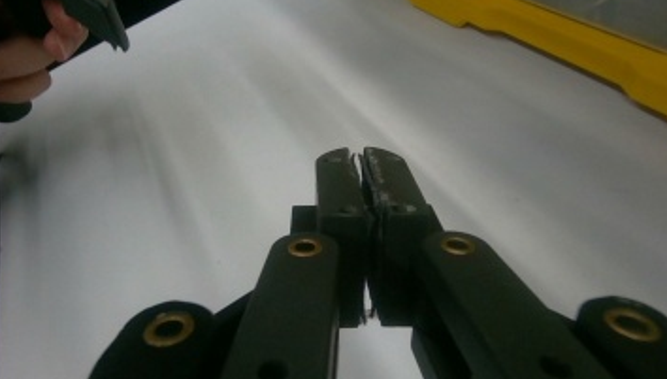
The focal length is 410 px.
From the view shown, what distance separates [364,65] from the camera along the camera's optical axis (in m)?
0.28

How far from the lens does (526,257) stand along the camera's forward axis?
170mm

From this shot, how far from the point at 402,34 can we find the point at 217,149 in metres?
0.15

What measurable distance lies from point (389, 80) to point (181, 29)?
0.747 ft

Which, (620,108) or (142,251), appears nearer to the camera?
(620,108)

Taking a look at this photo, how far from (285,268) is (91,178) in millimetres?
266

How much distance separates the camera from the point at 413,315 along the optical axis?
3.31 inches

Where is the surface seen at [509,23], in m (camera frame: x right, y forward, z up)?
(0.101, 0.238, 0.095)

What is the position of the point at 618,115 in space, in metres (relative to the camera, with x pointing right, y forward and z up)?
(0.138, 0.200, 0.036)

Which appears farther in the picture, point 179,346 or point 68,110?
point 68,110

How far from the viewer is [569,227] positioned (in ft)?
0.57

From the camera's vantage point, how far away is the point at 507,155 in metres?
0.20

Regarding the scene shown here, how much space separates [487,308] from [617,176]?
0.526ft

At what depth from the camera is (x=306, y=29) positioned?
1.059 feet

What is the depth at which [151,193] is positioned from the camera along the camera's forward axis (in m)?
0.25

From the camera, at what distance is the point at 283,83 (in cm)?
28.8

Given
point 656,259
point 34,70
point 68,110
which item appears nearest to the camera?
point 656,259

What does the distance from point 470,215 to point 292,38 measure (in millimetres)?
206

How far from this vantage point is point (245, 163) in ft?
0.81

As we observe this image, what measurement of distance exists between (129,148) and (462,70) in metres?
0.23

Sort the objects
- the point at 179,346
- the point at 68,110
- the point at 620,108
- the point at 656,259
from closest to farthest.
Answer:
the point at 179,346, the point at 656,259, the point at 620,108, the point at 68,110

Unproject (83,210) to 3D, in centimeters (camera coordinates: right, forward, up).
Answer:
(-16.2, 26.2, -1.3)
